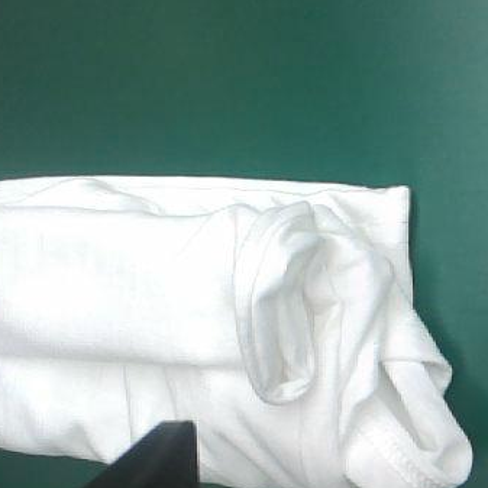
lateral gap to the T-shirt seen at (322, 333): Left by 11 millimetres
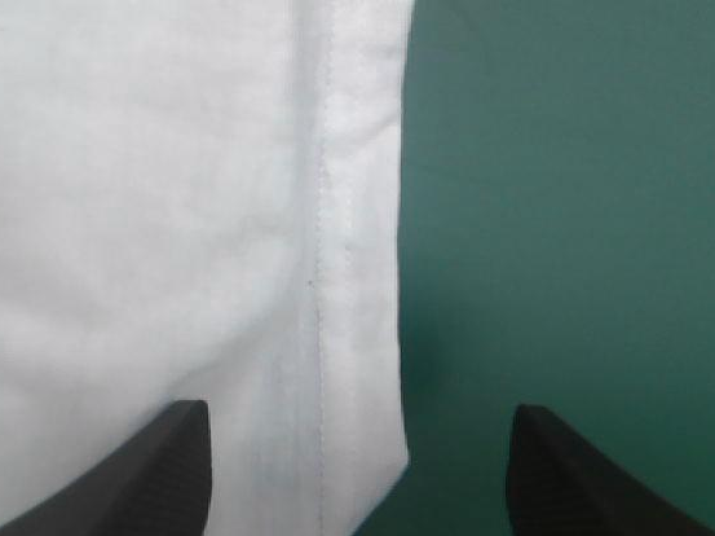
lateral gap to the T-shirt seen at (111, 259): Left by 46 millimetres
